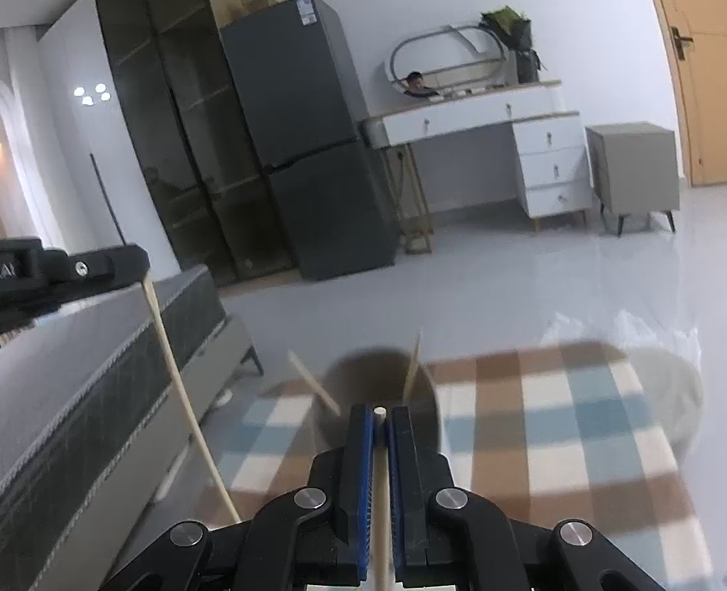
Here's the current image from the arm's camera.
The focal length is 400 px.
depth check: the spot at pixel <394, 333> beyond the spot at pixel <301, 157>?
[A] Yes
[B] No
-> [B]
depth check: the spot at pixel <302, 287> beyond the spot at pixel <597, 279>?
[A] Yes
[B] No
-> [A]
depth check: the spot at pixel <99, 340> beyond the spot at pixel <614, 291>?
[A] Yes
[B] No
-> [B]
